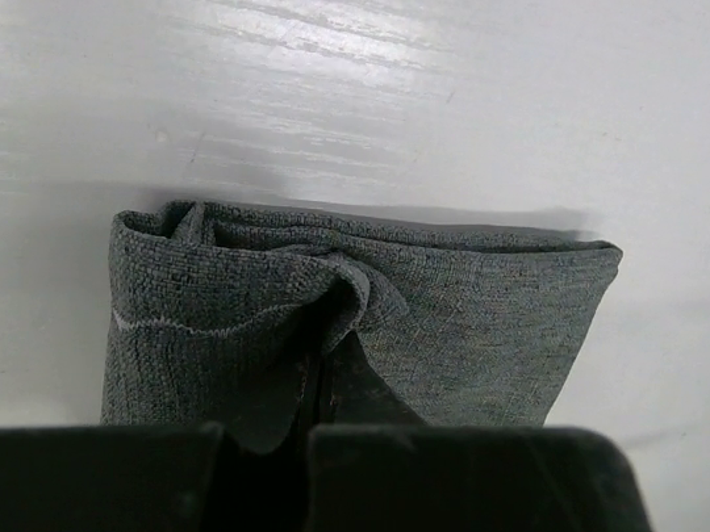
Compare the depth of pixel (514, 166) and pixel (634, 364); which is closer to the camera?

pixel (514, 166)

Compare the depth of pixel (301, 409) and pixel (91, 250); which is closer to the camera?

pixel (301, 409)

Compare the depth of pixel (375, 506) and pixel (392, 24); which is closer to the camera?

pixel (375, 506)

